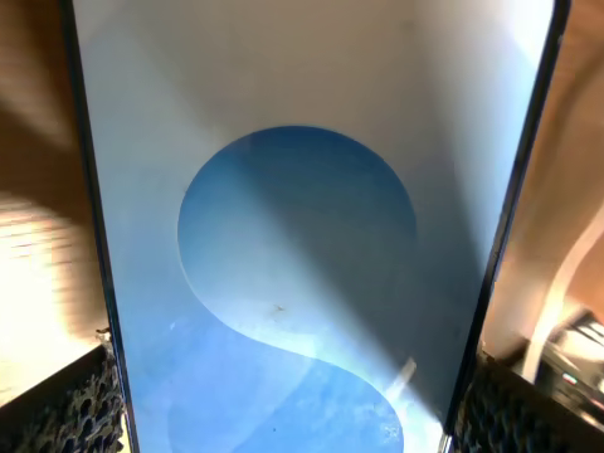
<question>Camera distance of the blue screen seen at (x=293, y=252)? Tell me briefly.</question>
<answer>Maybe 3.0 in.</answer>
<question>the depth at the spot at pixel (x=302, y=361)? Tell me briefly.</question>
<answer>Its depth is about 3.3 in.</answer>
<question>Less than 9 in from the camera: is that where the spot at pixel (x=546, y=303) is? (Y/N)</question>
<answer>N</answer>
<question>What is the distance between the camera and the spot at pixel (x=443, y=165)? Tell me briefly.</question>
<answer>About 2.7 in.</answer>
<question>Guess how far the spot at pixel (x=259, y=47) is from the lens. Tell me briefly.</question>
<answer>Depth: 2.5 in.</answer>
